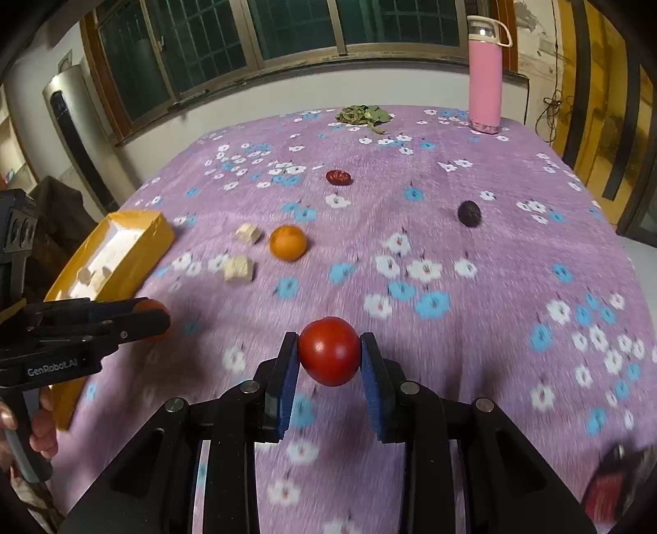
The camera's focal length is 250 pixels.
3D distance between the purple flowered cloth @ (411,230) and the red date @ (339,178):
4 inches
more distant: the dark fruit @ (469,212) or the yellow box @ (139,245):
The yellow box
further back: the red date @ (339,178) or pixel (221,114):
Pixel (221,114)
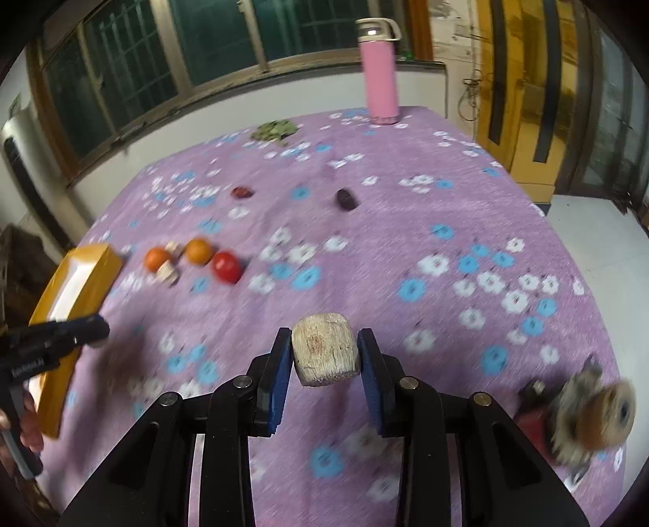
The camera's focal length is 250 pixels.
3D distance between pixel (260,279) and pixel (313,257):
2 inches
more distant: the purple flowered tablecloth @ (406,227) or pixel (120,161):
Pixel (120,161)
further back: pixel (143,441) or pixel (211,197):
Pixel (211,197)
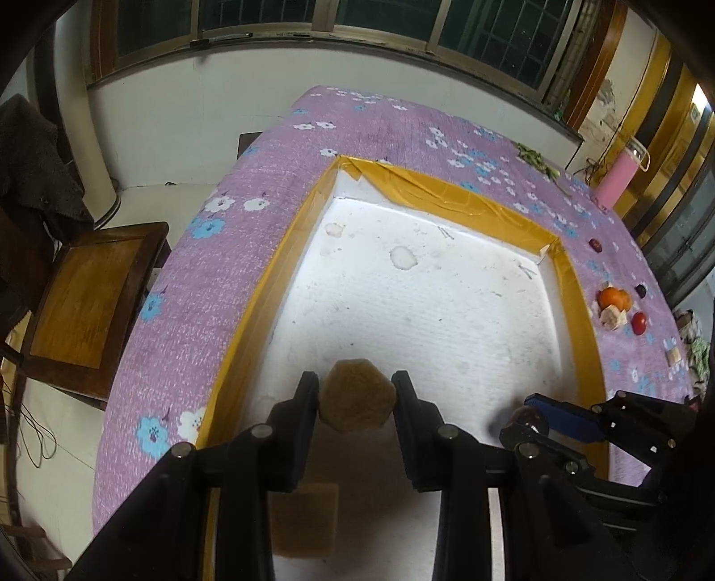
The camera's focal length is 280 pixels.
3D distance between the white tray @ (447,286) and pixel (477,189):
7 inches
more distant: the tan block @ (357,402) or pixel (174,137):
Pixel (174,137)
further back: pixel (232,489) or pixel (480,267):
Pixel (480,267)
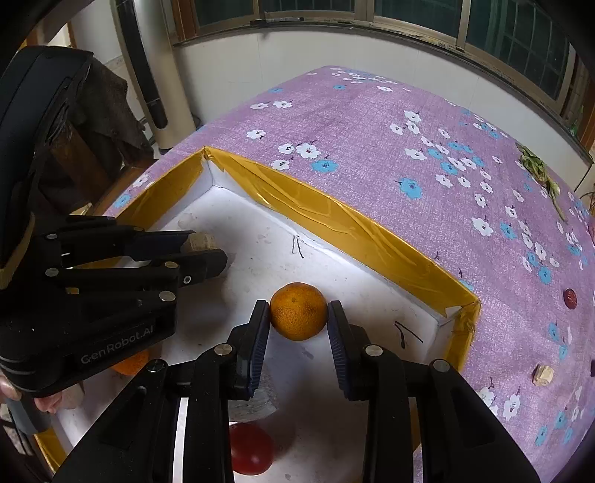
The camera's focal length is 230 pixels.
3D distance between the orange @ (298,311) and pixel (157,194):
5 inches
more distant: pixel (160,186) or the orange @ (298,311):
Pixel (160,186)
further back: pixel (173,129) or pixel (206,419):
Pixel (173,129)
